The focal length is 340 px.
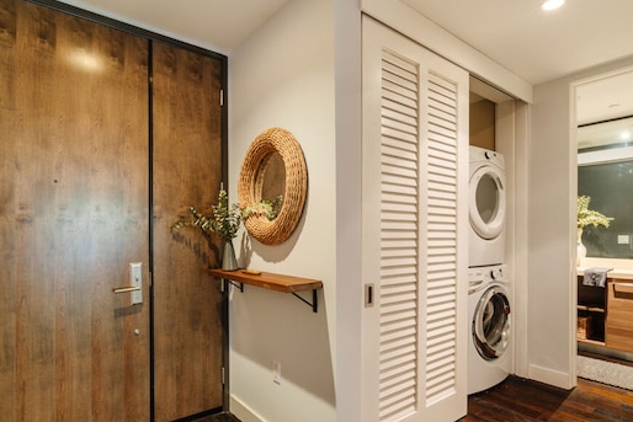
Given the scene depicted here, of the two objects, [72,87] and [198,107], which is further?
[198,107]

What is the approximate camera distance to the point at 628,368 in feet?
9.57

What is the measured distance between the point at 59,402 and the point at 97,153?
1.36 metres

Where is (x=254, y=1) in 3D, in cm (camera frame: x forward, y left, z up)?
(193, 33, 112)

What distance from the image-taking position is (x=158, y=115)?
7.15 feet

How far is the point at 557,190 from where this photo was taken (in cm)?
275

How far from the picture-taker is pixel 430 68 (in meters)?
2.06

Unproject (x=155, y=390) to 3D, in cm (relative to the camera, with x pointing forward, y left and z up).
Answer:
(207, 99, -111)

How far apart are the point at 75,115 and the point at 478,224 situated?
8.67ft

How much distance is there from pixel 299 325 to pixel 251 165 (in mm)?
998

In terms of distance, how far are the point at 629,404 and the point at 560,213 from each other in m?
1.43

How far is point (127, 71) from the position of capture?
2.09 metres

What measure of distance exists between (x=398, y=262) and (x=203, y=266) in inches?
50.6

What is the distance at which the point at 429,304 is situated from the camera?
78.9 inches

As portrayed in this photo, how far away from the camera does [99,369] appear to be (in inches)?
74.8

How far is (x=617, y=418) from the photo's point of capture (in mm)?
2136

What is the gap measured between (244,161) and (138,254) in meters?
0.84

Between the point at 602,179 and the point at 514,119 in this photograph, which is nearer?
the point at 514,119

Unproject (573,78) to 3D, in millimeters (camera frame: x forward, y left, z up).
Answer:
(2738, -2024, 1039)

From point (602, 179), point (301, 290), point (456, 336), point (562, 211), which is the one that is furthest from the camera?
point (602, 179)

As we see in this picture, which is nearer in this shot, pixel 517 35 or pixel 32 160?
pixel 32 160

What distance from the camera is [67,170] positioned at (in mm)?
1890

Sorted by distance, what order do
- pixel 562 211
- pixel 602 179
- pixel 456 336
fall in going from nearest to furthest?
pixel 456 336 → pixel 562 211 → pixel 602 179
